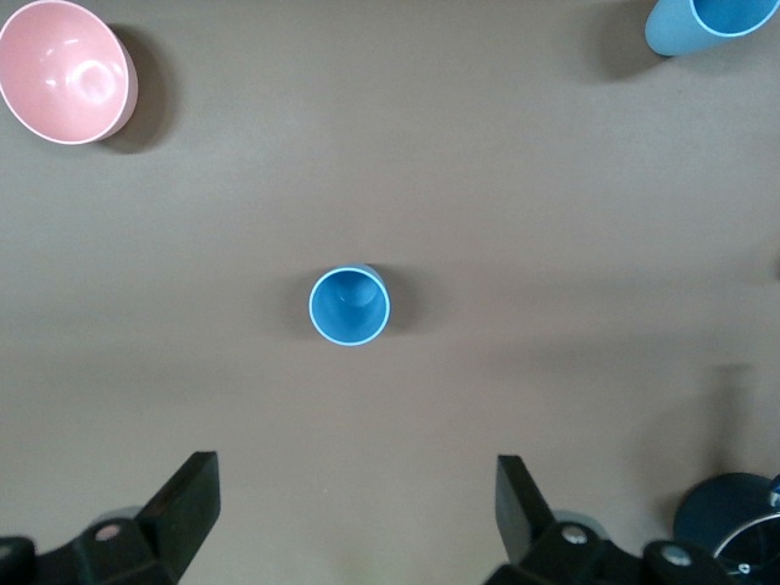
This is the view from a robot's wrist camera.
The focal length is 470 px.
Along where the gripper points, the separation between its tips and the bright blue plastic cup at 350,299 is 39.9 cm.
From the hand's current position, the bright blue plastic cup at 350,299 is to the left.
